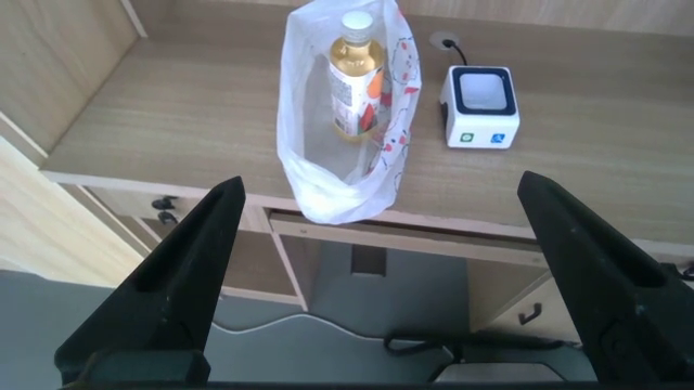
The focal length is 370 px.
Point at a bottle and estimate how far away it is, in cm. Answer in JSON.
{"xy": [358, 54], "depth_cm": 42.4}
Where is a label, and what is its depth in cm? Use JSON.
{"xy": [355, 91], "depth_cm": 45.4}
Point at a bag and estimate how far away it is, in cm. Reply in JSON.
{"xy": [362, 184], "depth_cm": 40.7}
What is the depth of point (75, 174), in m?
0.510
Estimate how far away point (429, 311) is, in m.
1.091
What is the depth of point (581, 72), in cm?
62.2
